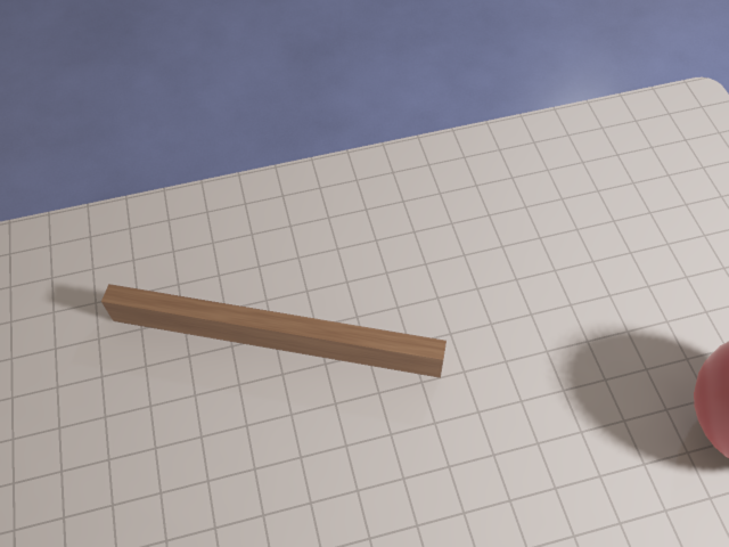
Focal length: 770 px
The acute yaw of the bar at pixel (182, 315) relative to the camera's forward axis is 77°.
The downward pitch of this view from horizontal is 58°.
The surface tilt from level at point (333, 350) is 90°.
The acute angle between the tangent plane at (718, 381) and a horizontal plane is 63°.
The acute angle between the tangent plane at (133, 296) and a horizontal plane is 0°.
